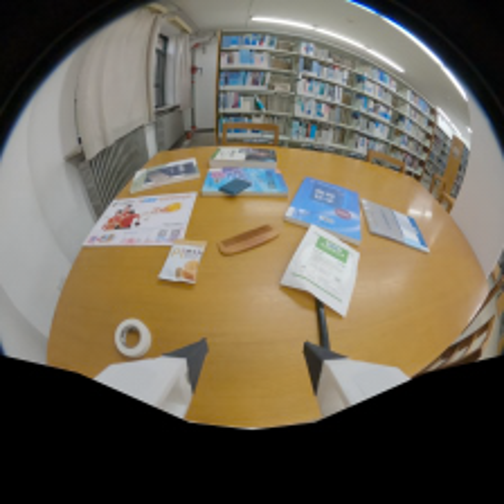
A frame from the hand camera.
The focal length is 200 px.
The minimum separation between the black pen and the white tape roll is 10.4 in.
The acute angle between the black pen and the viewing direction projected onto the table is 1 degree.
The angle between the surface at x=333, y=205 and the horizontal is 0 degrees.
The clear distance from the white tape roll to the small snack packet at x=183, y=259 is 3.8 in.
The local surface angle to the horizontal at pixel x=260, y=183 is 1 degree.
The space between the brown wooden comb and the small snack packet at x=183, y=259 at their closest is 1.2 in.
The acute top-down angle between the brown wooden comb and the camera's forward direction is 57 degrees.
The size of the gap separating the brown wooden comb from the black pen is 6.3 in.
